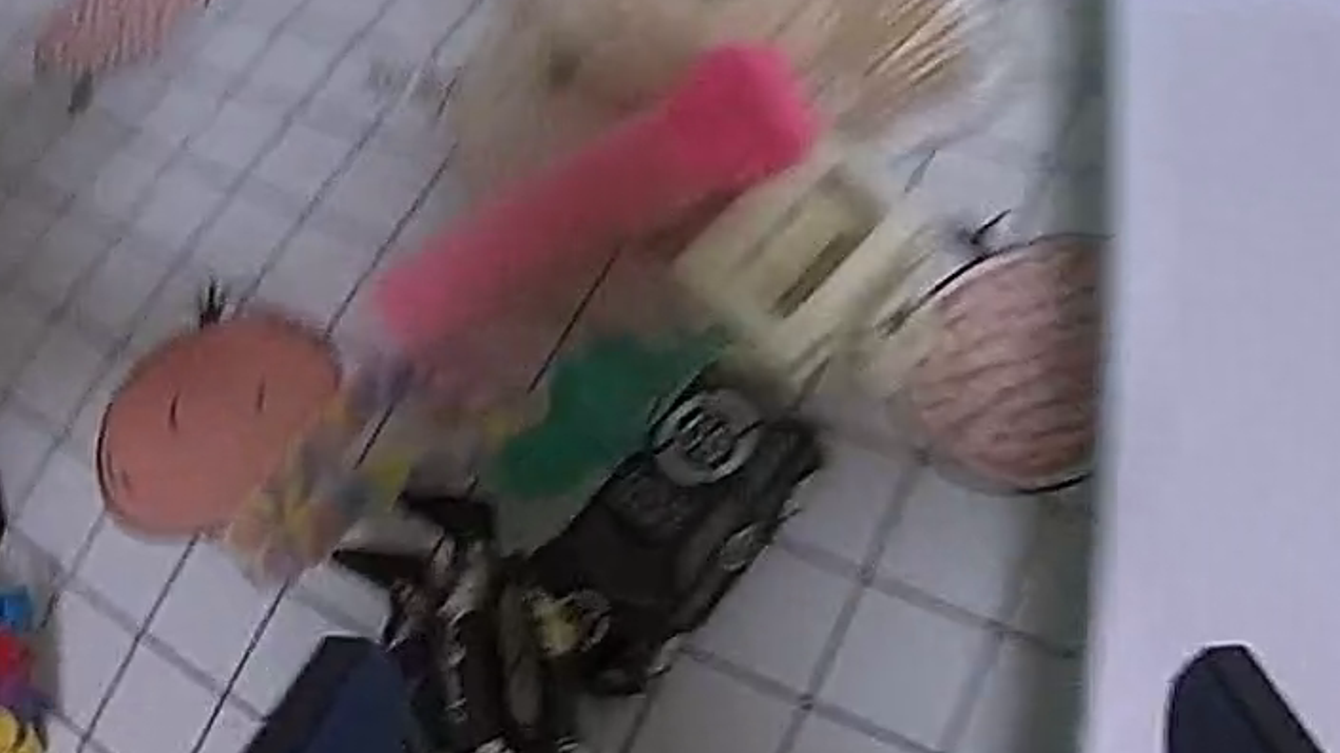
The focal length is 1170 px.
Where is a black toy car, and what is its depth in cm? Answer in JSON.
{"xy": [652, 552], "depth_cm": 21.5}
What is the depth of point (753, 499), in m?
0.228
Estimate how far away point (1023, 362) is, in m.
0.260
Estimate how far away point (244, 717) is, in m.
0.227
